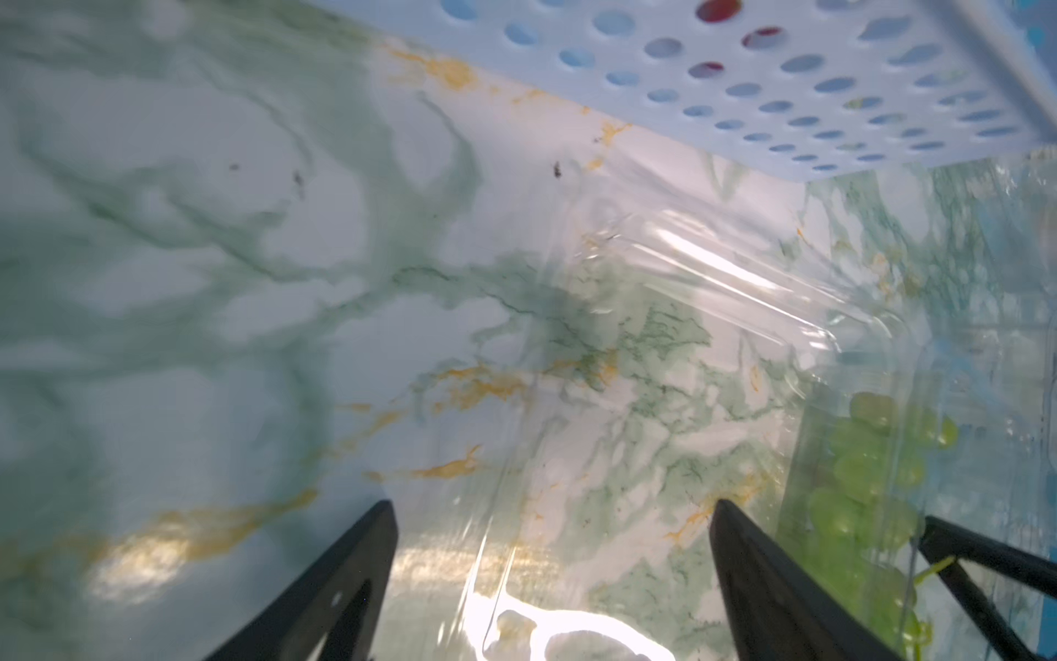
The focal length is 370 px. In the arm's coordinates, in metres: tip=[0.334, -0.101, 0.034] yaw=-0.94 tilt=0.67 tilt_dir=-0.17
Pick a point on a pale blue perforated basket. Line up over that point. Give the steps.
Pale blue perforated basket: at (809, 88)
Spot straight below the gripper: (508, 480)
Gap right in the image ≈ 0.063 m
Gap up in the image ≈ 0.105 m
Image right, in the arm's axes = (cos(yaw), sin(yaw)) = (cos(-0.94), sin(-0.94)) = (0.590, -0.808)
Image up, in the arm's axes = (-sin(yaw), cos(yaw)) = (0.808, 0.590)
Move = gap right × image right + gap up × image up = 0.063 × (0.590, -0.808) + 0.105 × (0.808, 0.590) = (0.122, 0.011) m
Goal = tip + move = (0.334, -0.101) + (0.122, 0.011) = (0.456, -0.090) m
Distance to move = √(0.122² + 0.011²) = 0.122 m
Lined up already (within 0.02 m)? 0.122 ≥ 0.02, so no
